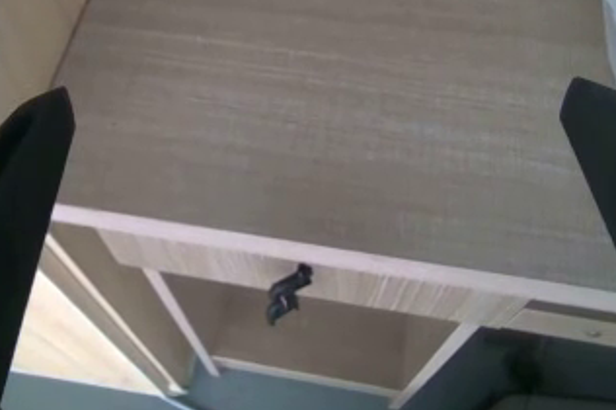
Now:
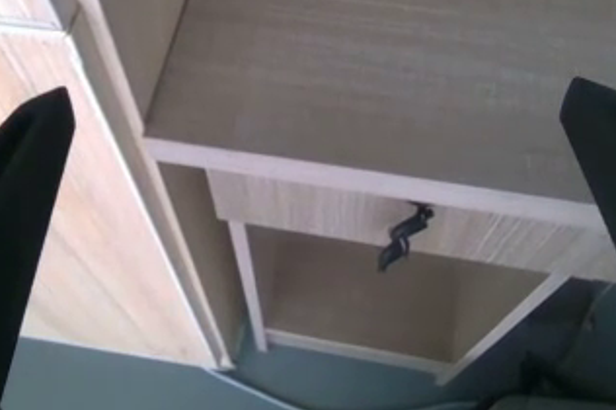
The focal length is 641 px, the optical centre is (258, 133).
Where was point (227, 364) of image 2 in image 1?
[176, 389]
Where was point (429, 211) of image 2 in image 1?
[308, 270]
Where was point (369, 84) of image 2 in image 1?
[246, 136]
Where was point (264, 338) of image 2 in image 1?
[213, 364]
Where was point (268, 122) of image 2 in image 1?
[137, 177]
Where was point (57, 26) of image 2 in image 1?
out of view
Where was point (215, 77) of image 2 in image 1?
[89, 129]
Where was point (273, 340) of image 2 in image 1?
[224, 365]
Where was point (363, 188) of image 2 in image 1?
[235, 247]
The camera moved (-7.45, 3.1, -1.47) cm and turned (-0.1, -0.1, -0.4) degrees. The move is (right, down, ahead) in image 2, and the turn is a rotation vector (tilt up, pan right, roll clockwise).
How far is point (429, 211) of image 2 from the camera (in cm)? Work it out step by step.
In image 1: (308, 270)
Lens distortion: small
With the camera's turn undone = (308, 270) rotated by (0.1, 0.1, 0.4) degrees = (308, 269)
Shift in x = 308 - 429 = -121 px
Pixels from centre = 308 - 258 = 50 px
Depth = (focal length * move right - pixels from centre * move ahead) / shift = (641 * (-7.45) - 50 * (-1.47)) / (-121) = (-4775.45 - (-73.5)) / (-121) = -4701.95 / (-121) = 38.9 cm
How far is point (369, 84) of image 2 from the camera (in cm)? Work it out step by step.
In image 1: (246, 136)
Lens distortion: small
With the camera's turn undone = (246, 136) rotated by (0.1, 0.1, 0.4) degrees = (247, 135)
Shift in x = 247 - 369 = -122 px
Pixels from centre = 247 - 258 = -11 px
Depth = (focal length * move right - pixels from centre * move ahead) / shift = (641 * (-7.45) - (-11) * (-1.47)) / (-122) = (-4775.45 - 16.17) / (-122) = -4791.62 / (-122) = 39.3 cm
